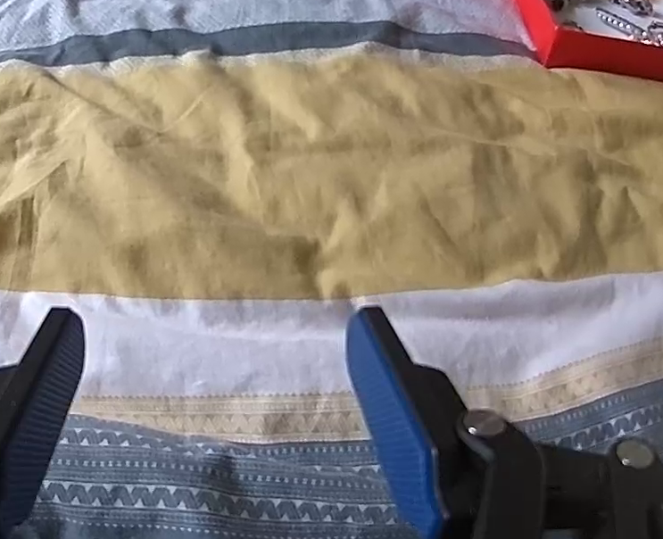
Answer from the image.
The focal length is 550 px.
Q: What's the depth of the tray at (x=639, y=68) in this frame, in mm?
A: 345
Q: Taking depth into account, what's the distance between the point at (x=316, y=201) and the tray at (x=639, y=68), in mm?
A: 276
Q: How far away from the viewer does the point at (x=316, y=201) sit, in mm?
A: 269
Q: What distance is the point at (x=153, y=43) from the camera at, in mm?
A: 322
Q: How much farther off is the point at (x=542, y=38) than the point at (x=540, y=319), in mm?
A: 100
